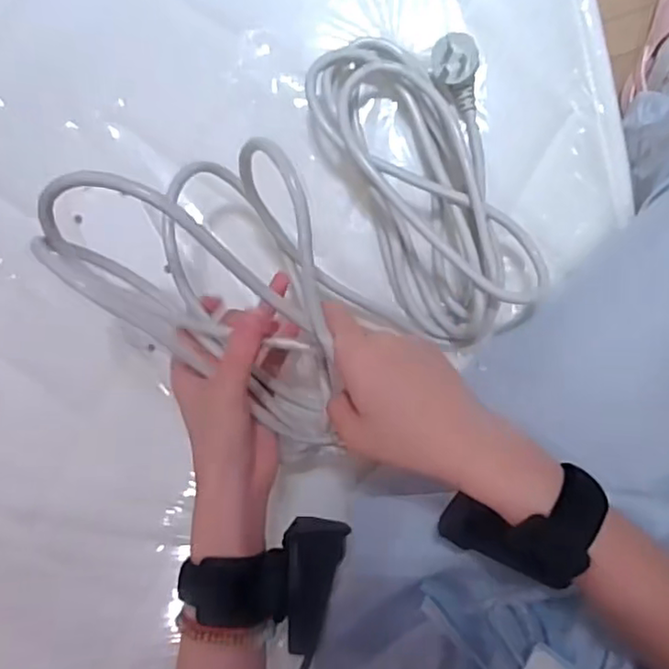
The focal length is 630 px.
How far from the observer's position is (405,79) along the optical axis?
441 millimetres

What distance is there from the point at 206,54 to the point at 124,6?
76 mm

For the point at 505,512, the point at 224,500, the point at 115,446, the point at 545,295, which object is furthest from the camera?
the point at 115,446

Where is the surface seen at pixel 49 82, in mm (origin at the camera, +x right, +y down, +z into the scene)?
(-219, -193, 483)

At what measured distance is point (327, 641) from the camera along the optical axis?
424 mm

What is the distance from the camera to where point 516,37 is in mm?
458

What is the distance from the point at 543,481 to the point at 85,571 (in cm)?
39.6

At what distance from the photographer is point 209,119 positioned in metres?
0.472

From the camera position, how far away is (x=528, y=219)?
1.521ft

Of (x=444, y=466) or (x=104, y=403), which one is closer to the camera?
(x=444, y=466)

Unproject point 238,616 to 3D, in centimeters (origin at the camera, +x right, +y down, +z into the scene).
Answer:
(-5.5, 16.3, 36.5)

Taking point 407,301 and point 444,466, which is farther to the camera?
point 407,301

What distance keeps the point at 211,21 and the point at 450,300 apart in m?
0.274

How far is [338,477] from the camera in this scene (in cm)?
49.2

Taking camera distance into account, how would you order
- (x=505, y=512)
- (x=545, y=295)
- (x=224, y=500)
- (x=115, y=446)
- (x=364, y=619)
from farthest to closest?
(x=115, y=446), (x=545, y=295), (x=364, y=619), (x=224, y=500), (x=505, y=512)

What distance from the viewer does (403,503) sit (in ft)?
1.378

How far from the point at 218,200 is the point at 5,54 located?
202mm

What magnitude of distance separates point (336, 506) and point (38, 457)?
24.0 cm

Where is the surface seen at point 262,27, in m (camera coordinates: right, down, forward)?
(-0.053, -0.227, 0.462)

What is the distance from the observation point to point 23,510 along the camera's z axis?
0.506 meters

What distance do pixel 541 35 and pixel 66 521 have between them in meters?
0.526

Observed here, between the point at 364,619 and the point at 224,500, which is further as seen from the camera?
the point at 364,619

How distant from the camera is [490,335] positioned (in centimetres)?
46.7
